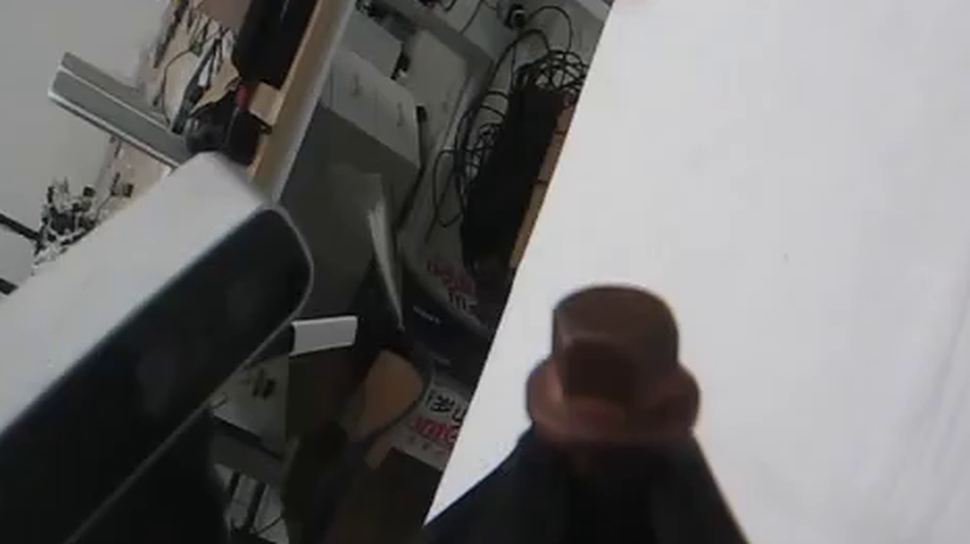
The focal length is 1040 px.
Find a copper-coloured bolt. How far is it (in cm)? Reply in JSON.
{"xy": [615, 387], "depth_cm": 11.8}
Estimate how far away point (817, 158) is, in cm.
52.8
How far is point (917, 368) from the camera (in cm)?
43.3
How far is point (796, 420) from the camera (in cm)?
47.1
